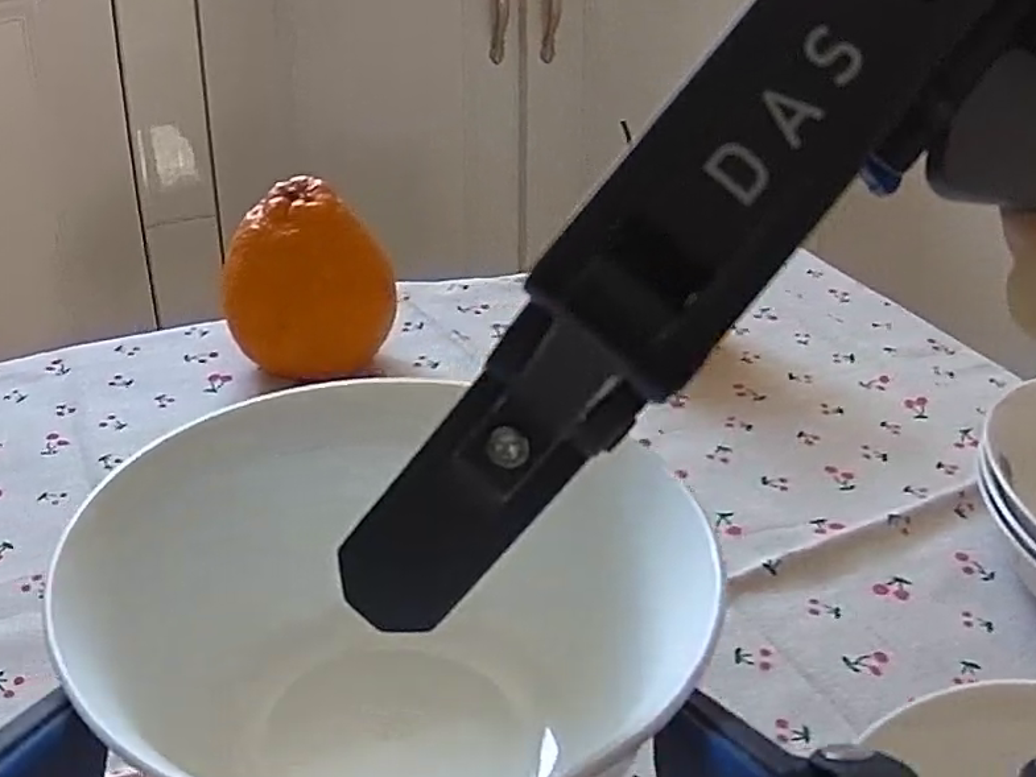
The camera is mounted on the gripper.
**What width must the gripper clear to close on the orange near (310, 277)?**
8.9 cm.

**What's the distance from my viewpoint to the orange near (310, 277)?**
43.4 cm.

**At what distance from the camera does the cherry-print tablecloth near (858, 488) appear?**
38.3 cm.

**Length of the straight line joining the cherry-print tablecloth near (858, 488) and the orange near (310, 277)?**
25.6 cm.

